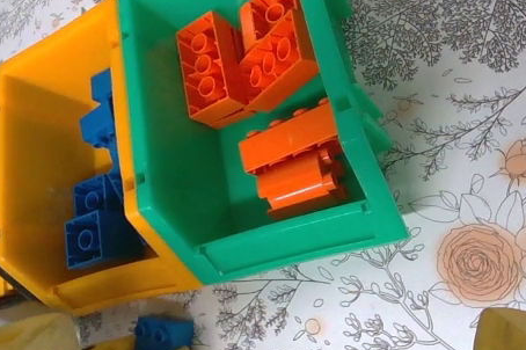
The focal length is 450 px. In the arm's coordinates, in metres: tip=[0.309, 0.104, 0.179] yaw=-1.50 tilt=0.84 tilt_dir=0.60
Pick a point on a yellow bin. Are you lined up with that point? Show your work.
Yellow bin: at (37, 150)
Where the gripper would land if it went straight down: (430, 297)
Offset right in the image: about -0.247 m
Offset up in the image: about 0.103 m
Image right, in the arm's axes = (cos(yaw), sin(yaw)) = (cos(-1.50), sin(-1.50)) = (0.071, -0.997)
Image up, in the arm's axes = (-sin(yaw), cos(yaw)) = (0.997, 0.071)
Move = offset right * image right + offset up * image up = -0.247 * (0.071, -0.997) + 0.103 * (0.997, 0.071) = (0.085, 0.254) m
New position = tip + move = (0.309, 0.104) + (0.085, 0.254) = (0.394, 0.358) m
Distance to move = sqrt(0.085^2 + 0.254^2) = 0.268 m
Lined up (within 0.02 m)? 0.268 >= 0.02, so no
